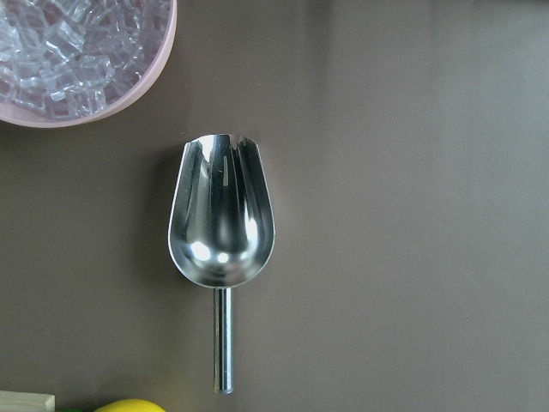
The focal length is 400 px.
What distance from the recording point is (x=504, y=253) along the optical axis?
1.344 feet

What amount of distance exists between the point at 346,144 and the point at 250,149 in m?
0.099

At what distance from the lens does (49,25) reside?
33.7 centimetres

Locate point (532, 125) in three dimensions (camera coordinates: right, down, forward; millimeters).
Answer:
(261, -80, 402)

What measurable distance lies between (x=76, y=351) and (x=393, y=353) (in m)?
0.329

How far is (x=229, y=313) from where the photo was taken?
1.190 feet

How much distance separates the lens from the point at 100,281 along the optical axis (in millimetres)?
405

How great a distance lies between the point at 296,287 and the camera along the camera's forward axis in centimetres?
40.8

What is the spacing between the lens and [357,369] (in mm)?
415

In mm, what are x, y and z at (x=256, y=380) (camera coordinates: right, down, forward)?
(-20, 184, 414)

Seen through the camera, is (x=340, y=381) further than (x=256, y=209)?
Yes

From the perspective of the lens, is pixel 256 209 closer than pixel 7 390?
Yes

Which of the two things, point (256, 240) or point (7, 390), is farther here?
point (7, 390)

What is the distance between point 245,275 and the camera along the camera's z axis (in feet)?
1.192

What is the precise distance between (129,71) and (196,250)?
6.56 inches

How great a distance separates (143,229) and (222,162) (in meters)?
0.107

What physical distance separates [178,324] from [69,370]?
4.88 inches

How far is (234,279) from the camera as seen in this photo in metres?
0.363

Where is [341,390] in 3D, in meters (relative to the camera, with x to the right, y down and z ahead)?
(0.070, 0.195, 0.416)

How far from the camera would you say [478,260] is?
1.345 feet

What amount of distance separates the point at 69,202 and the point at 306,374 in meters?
0.301
